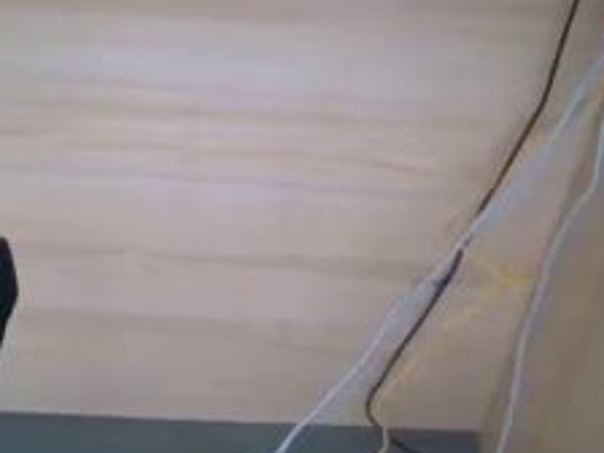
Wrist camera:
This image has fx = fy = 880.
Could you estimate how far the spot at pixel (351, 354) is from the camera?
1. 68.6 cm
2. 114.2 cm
2
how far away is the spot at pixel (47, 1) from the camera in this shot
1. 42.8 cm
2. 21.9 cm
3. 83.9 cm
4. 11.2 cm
3
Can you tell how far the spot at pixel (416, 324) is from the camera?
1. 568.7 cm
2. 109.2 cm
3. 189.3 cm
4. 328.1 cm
2
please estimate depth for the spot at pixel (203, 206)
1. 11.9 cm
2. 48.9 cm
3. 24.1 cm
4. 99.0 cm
4
